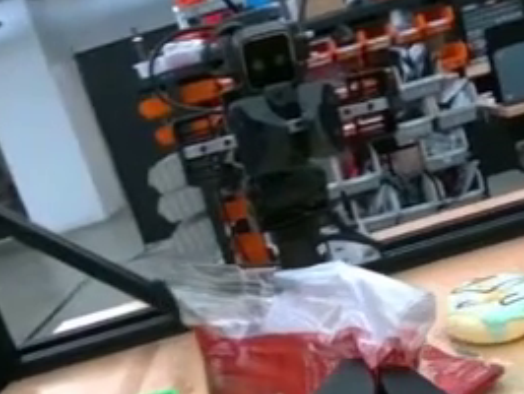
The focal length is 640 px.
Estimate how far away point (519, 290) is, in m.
0.492
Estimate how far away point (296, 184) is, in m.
0.662
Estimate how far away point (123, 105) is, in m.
4.577
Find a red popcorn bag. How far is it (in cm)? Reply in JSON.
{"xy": [280, 322], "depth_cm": 11.7}
